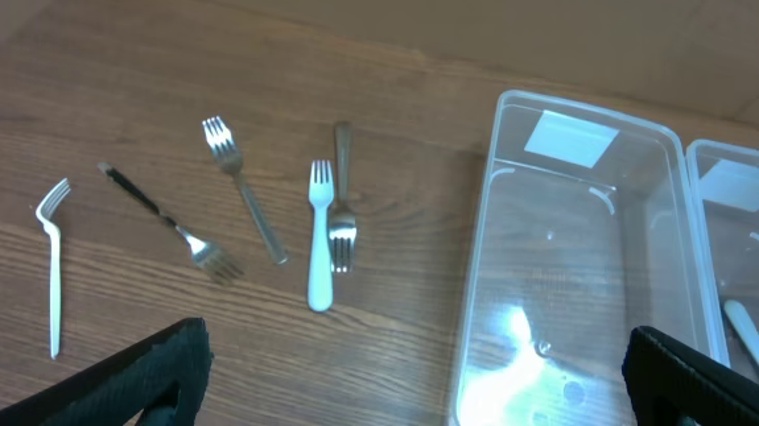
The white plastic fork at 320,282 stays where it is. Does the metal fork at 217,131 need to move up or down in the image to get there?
Down.

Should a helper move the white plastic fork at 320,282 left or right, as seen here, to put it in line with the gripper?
Right.

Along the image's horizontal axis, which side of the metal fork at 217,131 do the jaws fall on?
Right.

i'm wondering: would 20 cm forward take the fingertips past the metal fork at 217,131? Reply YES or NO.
NO.

